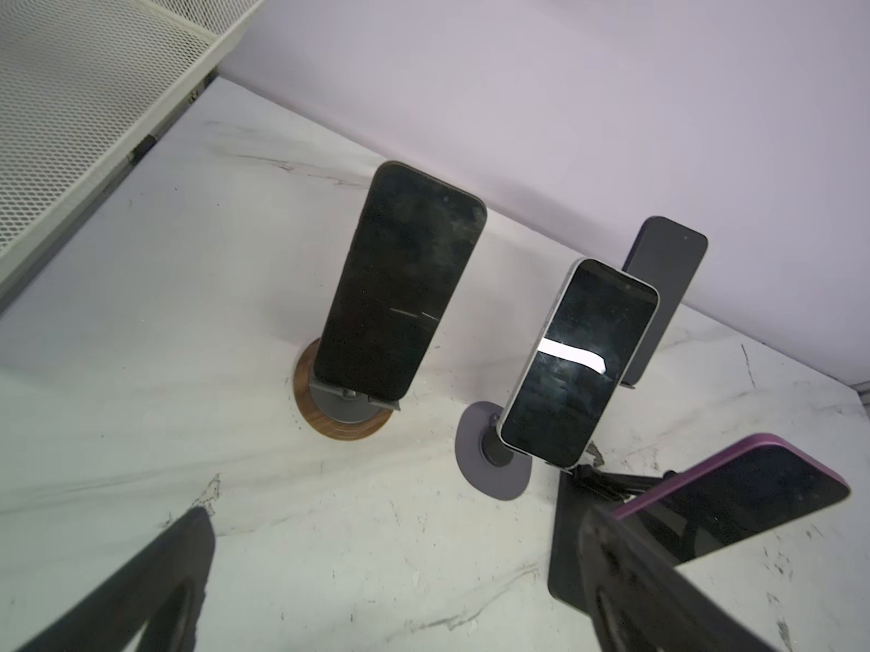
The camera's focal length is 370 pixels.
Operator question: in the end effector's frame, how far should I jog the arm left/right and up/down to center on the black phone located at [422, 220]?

right 0.6 inches, up 1.6 inches

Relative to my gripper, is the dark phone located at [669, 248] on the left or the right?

right

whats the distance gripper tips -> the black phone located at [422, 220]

6.4 inches

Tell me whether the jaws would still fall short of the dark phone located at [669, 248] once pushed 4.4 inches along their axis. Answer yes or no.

yes

